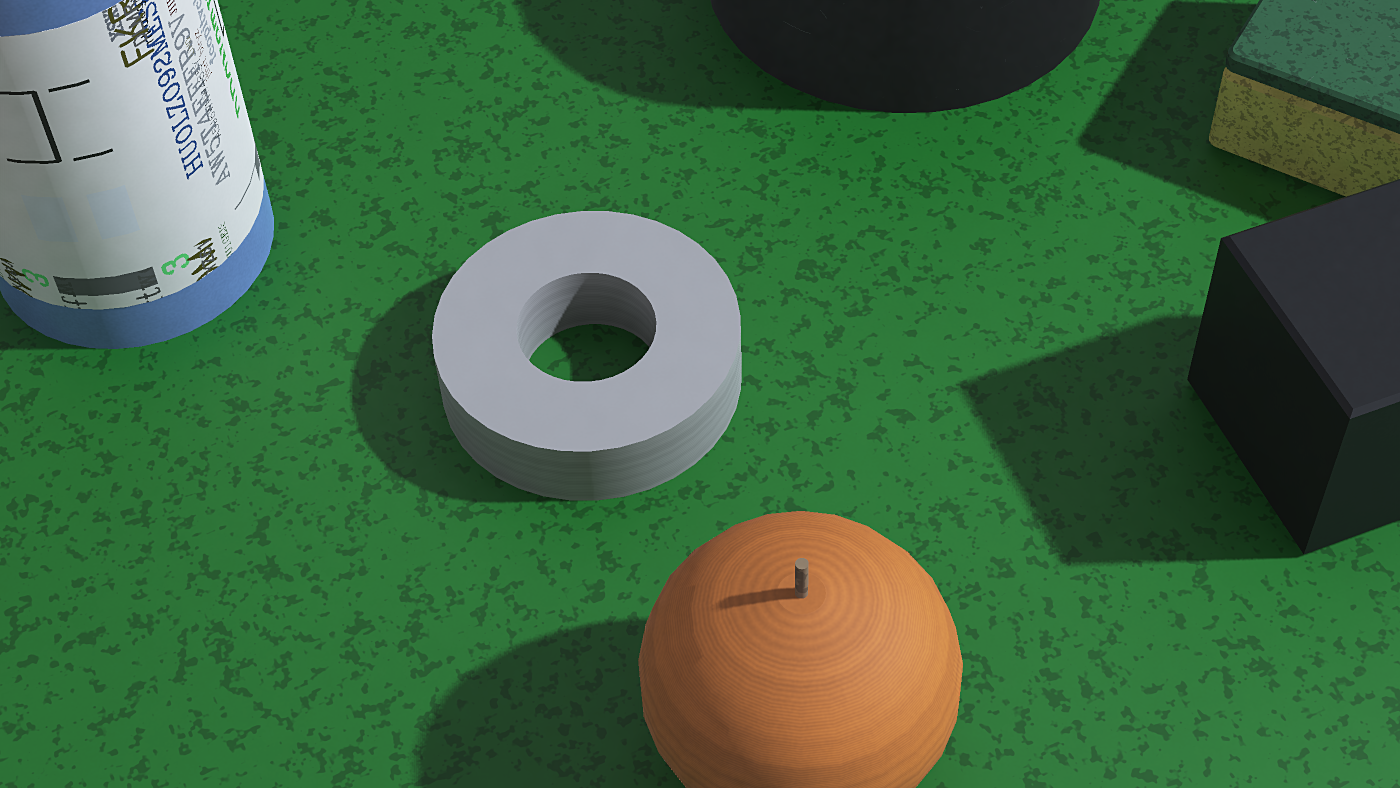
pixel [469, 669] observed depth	48.4 centimeters.
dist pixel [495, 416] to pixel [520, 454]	1.0 centimeters.
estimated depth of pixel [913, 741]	42.5 centimeters.
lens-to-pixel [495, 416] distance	50.1 centimeters.
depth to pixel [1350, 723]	47.1 centimeters.
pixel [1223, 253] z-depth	48.6 centimeters.
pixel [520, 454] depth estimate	50.0 centimeters.
